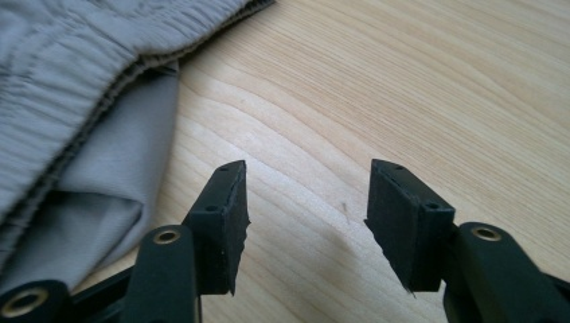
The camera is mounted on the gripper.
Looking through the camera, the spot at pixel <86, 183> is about 10 centimeters away.
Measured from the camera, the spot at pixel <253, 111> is 15 centimeters away.
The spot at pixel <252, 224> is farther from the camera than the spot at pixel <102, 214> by 3 centimeters.
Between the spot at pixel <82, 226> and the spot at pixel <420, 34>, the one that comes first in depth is the spot at pixel <82, 226>.
